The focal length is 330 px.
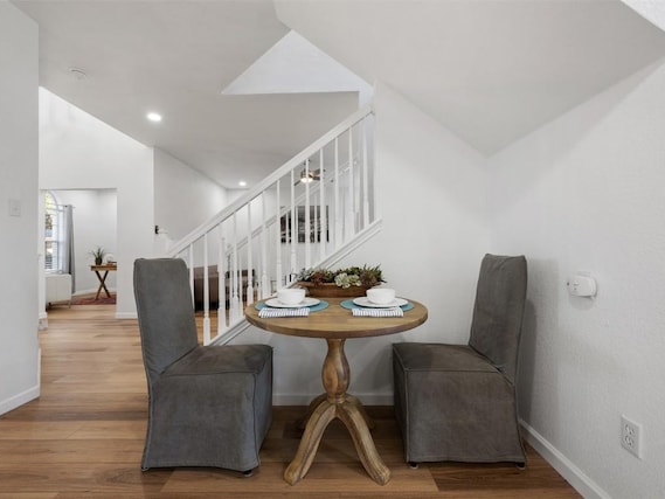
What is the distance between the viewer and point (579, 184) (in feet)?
4.60

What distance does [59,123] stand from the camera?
5009mm

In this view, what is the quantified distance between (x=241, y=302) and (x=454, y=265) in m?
1.42

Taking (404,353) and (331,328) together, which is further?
(404,353)

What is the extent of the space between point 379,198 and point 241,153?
388cm

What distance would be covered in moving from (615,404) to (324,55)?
3469mm

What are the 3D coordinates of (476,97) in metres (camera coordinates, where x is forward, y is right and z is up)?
(1.77, 0.76, 0.81)

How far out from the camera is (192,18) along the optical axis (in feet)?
7.42

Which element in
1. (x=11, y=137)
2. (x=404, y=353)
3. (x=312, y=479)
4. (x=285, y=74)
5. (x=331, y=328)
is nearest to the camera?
(x=331, y=328)

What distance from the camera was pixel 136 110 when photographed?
366cm

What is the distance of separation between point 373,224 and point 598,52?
52.1 inches

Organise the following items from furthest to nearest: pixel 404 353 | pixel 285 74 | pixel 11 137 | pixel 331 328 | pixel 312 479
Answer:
pixel 285 74 > pixel 11 137 > pixel 404 353 > pixel 312 479 > pixel 331 328

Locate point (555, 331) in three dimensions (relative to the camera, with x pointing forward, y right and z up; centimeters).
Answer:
(154, 103, -38)

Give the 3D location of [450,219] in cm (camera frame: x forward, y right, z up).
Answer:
(220, 78, 20)

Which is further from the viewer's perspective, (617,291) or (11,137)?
(11,137)

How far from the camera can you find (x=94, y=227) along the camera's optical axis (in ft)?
25.7

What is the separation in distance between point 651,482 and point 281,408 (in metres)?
1.72

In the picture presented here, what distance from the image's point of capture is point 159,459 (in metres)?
1.45

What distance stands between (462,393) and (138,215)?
4935mm

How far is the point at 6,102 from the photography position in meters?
2.03

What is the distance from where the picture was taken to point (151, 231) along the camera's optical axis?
4.85m

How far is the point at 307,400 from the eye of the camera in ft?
7.06

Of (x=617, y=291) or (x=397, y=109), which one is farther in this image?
(x=397, y=109)
